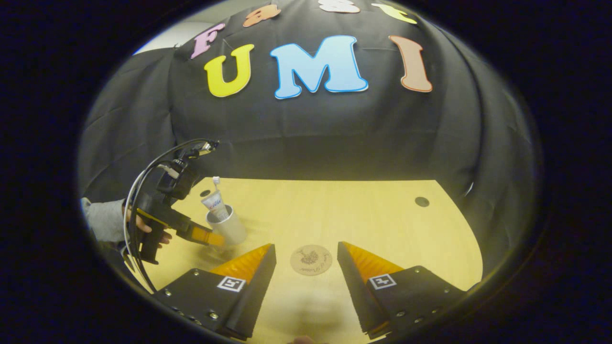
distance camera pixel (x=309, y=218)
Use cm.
43.0 centimetres
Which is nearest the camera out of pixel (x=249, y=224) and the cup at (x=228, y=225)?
the cup at (x=228, y=225)
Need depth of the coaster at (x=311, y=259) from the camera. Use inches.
11.8 inches
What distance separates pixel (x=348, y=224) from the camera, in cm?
39.1 centimetres
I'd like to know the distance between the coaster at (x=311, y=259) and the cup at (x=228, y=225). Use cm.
20.7 centimetres
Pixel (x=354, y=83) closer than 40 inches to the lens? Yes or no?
yes
